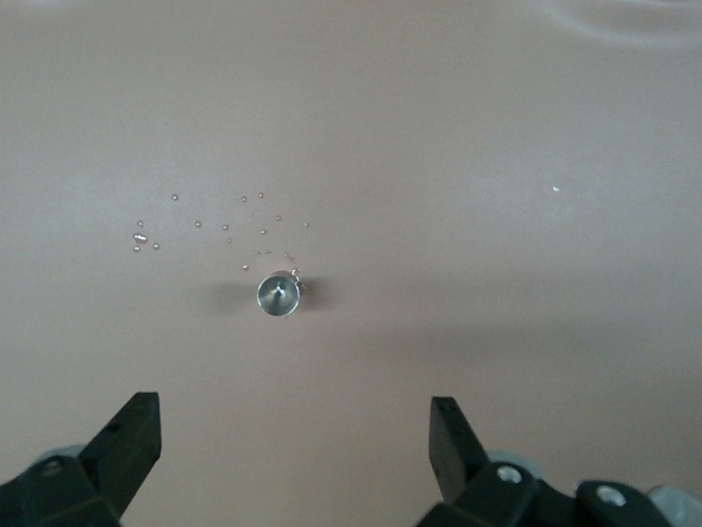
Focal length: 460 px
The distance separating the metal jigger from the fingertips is 373mm.
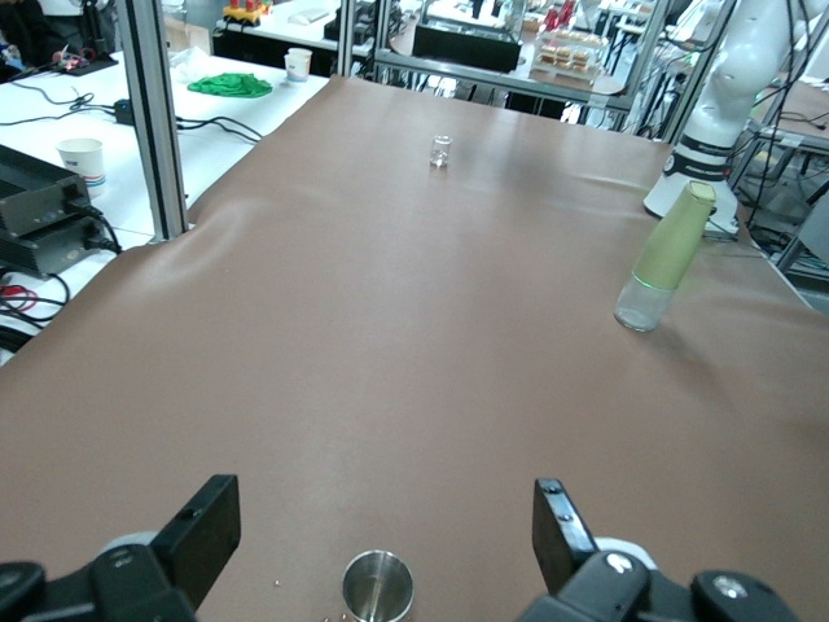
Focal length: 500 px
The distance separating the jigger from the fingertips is 213mm.
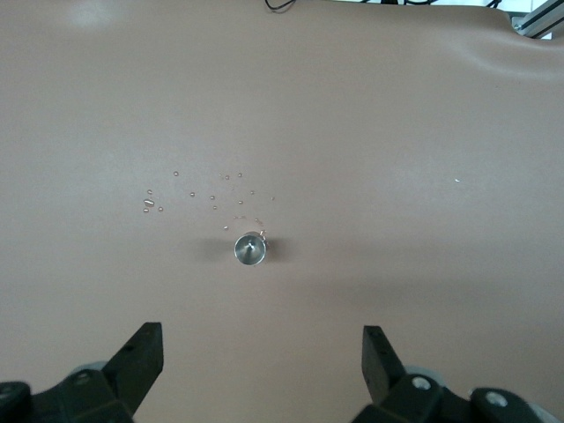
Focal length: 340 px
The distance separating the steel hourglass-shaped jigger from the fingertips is 373mm.
